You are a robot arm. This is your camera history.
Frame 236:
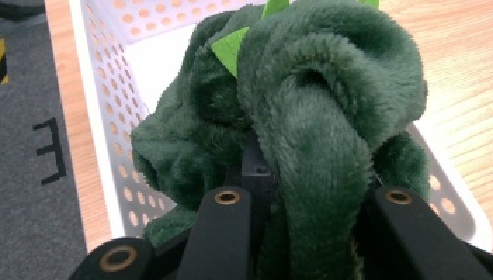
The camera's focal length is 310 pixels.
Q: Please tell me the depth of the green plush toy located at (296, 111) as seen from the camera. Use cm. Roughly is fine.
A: 7
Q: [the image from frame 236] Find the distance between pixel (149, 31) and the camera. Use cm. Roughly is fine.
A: 27
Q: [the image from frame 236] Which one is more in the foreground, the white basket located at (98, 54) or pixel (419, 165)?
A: pixel (419, 165)
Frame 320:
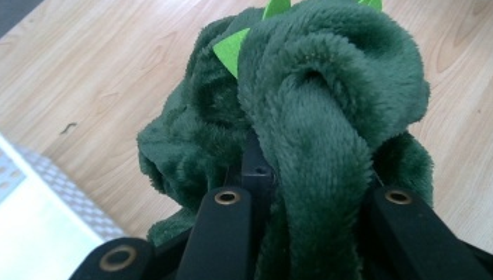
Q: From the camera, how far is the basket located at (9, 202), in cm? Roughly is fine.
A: 32
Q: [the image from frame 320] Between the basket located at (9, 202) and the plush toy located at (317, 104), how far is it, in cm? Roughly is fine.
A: 37
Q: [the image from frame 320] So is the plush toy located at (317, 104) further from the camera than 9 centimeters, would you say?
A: no
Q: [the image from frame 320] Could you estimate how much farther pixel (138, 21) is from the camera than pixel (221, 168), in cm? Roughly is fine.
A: 26
